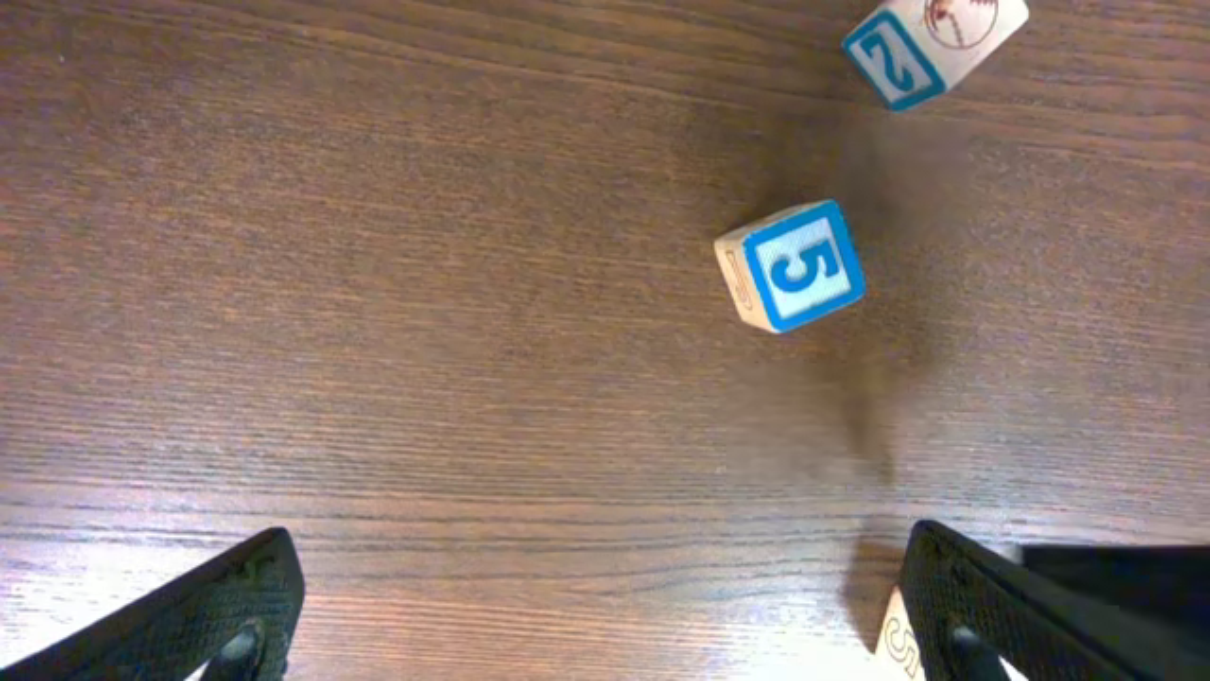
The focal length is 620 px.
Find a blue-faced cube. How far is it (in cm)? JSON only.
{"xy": [787, 256], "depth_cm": 17.4}
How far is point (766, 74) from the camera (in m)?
0.197
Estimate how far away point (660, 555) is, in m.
0.216
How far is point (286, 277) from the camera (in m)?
0.193
